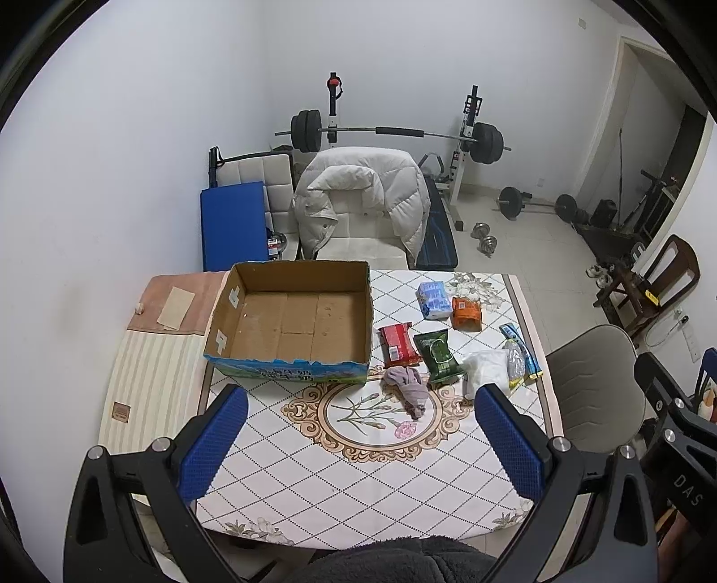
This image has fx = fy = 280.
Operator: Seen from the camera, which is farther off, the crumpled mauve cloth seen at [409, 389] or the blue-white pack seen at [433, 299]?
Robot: My answer is the blue-white pack.
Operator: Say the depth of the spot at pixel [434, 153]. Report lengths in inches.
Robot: About 78.3 in from the camera.
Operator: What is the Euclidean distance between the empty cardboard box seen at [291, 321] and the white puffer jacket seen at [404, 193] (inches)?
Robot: About 29.0 in.
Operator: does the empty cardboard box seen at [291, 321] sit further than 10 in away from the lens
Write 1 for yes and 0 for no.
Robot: 1
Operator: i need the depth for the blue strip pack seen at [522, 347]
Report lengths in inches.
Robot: The depth is 23.0 in.
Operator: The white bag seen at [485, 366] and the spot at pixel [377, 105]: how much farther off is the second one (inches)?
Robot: It's 46.4 in farther away.
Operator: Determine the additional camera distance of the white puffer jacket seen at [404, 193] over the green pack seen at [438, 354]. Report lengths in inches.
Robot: Depth difference is 19.3 in.
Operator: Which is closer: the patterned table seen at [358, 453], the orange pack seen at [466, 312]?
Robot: The nearer one is the patterned table.
